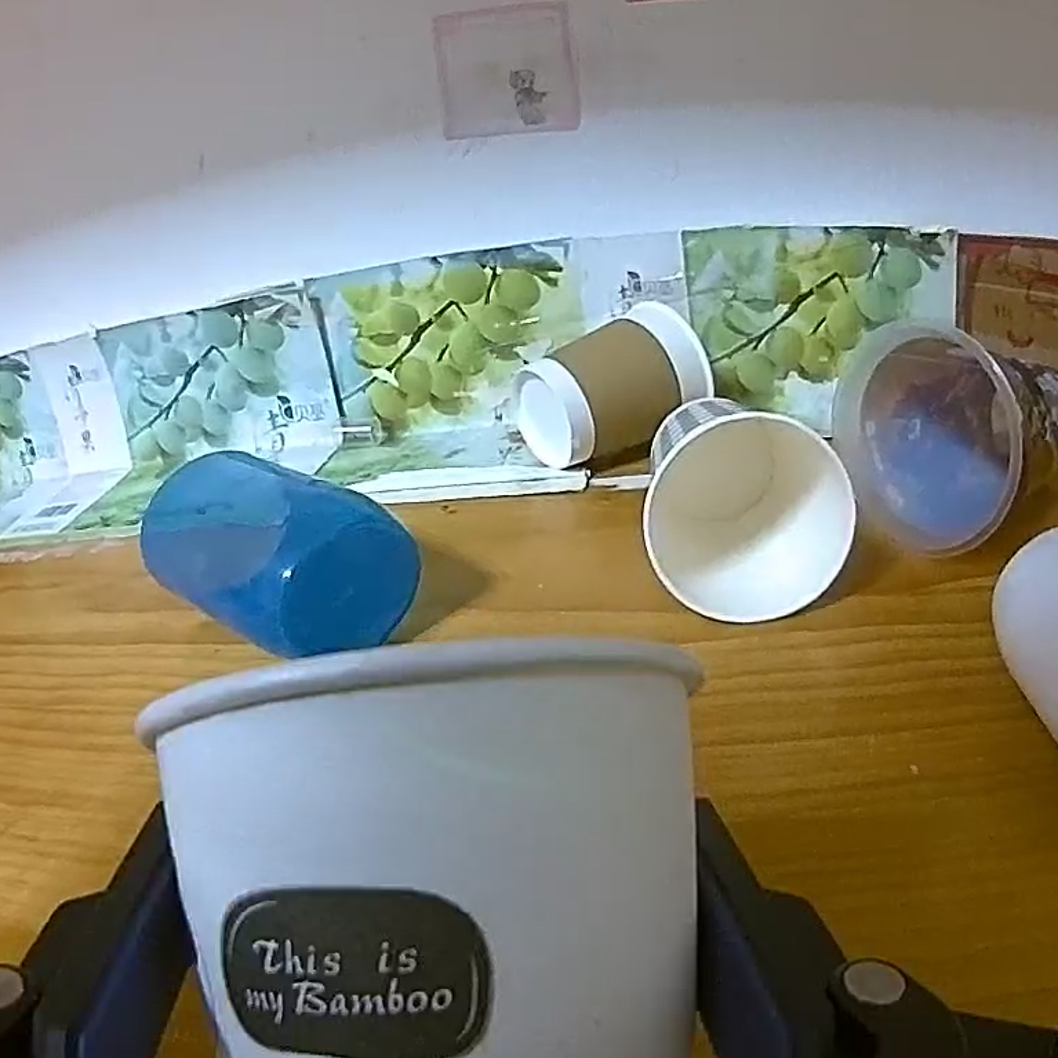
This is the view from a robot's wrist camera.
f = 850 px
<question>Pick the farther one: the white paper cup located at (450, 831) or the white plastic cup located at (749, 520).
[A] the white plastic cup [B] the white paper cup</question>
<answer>A</answer>
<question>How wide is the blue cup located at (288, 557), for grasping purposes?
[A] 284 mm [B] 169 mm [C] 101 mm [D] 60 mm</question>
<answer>D</answer>
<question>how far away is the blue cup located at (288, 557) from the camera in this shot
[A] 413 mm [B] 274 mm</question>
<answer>B</answer>
